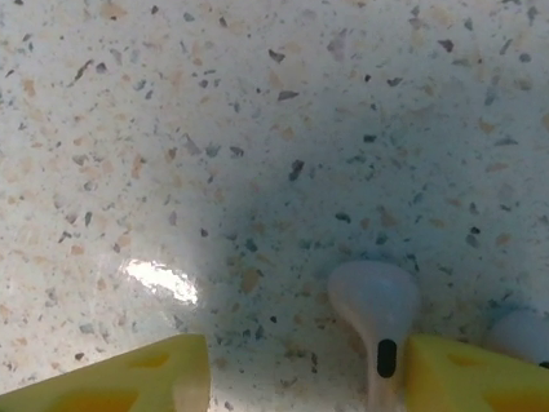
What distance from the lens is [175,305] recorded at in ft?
0.35

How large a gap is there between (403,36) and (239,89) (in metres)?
0.03

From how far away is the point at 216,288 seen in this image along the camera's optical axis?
0.346ft

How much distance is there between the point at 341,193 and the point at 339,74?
22 millimetres

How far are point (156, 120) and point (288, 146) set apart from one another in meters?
0.03

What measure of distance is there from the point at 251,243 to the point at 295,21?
4.4 centimetres

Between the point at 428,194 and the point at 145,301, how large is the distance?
62mm

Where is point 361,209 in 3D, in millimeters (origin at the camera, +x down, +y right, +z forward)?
(1, 16, 96)

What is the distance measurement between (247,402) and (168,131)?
0.06 meters

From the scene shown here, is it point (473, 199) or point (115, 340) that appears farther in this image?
point (115, 340)

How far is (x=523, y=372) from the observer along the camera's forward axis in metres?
0.07

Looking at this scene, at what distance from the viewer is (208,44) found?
9.6 centimetres

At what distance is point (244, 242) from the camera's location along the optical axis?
0.10 metres

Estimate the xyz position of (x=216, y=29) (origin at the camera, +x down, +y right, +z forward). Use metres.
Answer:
(-0.034, -0.011, 0.095)

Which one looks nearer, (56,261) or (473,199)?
(473,199)

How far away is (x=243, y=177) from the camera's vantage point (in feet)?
0.33

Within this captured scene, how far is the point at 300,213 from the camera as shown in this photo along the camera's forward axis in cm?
9.9

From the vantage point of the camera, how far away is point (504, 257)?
92 mm

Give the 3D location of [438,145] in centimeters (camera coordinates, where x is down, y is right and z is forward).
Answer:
(-1.1, 3.0, 9.0)

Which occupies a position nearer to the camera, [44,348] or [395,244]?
[395,244]

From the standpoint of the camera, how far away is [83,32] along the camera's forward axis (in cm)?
10.1
